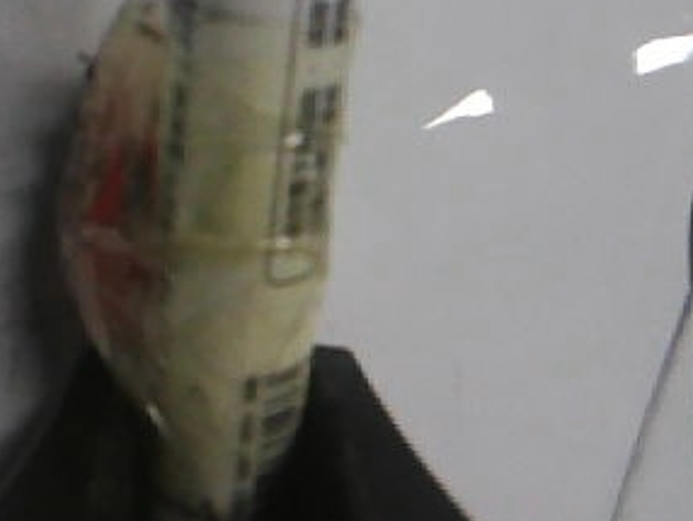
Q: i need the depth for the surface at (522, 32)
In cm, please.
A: Roughly 15 centimeters.
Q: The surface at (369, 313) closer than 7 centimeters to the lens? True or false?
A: False.
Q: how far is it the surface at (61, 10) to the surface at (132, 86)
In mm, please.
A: Just about 22 millimeters.
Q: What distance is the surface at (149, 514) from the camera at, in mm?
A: Approximately 103 millimeters.
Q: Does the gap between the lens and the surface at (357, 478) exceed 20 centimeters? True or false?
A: False.
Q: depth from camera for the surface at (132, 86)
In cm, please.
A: Estimated at 11 centimeters.
